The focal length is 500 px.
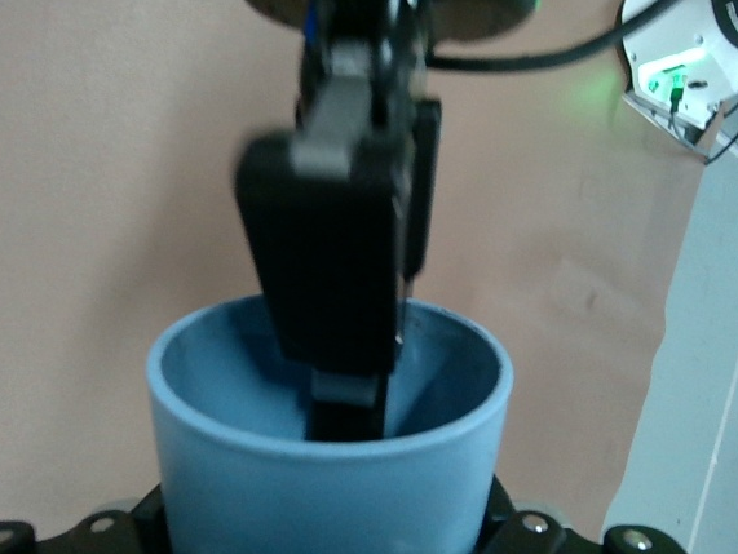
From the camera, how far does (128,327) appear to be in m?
0.418

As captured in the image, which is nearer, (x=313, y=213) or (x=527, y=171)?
(x=313, y=213)

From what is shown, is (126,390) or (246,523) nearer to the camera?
(246,523)

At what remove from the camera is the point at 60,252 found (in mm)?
395

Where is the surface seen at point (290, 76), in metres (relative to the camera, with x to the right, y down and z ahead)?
(-0.075, -0.189, 0.477)

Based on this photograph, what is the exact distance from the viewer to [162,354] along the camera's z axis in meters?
0.100

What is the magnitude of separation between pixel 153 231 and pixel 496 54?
426mm

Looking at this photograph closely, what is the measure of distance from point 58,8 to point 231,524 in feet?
1.491

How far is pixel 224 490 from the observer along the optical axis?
8.4 centimetres

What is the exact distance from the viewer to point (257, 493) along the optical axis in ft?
0.267

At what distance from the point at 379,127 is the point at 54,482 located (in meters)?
0.444

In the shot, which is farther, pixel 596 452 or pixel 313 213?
pixel 596 452

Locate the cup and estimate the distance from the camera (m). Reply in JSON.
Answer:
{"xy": [325, 493], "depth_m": 0.080}

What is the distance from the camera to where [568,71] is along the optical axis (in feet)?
2.088

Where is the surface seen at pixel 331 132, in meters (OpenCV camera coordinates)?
(-0.006, -0.023, 0.081)

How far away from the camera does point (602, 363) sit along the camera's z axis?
68.1cm

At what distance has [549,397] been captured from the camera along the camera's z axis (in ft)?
2.098
